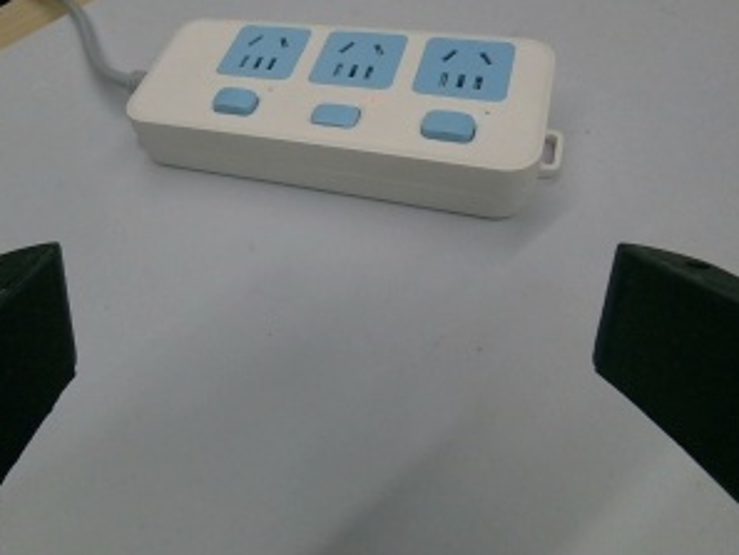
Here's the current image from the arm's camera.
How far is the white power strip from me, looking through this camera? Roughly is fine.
0.20 metres

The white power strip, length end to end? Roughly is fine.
0.16 metres

